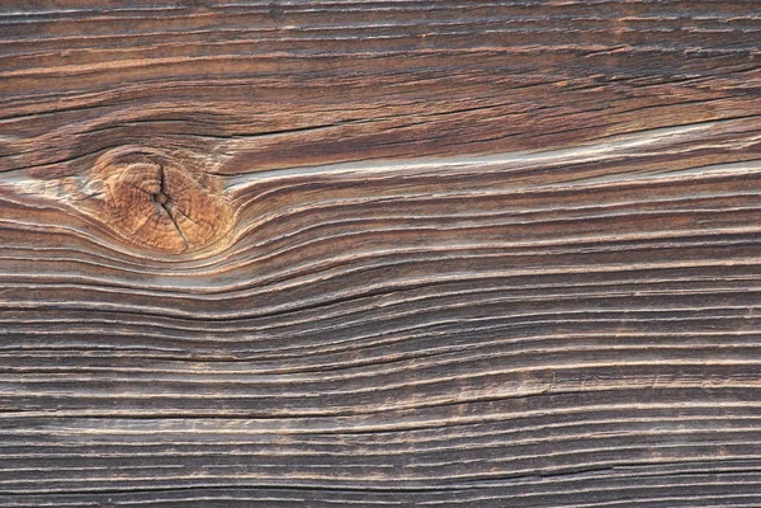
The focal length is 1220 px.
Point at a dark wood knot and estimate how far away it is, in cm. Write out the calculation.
Pixel: (159, 201)
Opposite edges: (91, 173), (230, 227)
Size in the image = √((230 - 91)² + (227 - 173)²) = 149 px
True size ≈ 3.5 cm
Depth = focal length × true size / size in the image = 1220 × 3.5 / 149 = 28.7 cm
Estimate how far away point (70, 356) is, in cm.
30.3
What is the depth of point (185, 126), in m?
0.283
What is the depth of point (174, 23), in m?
0.276
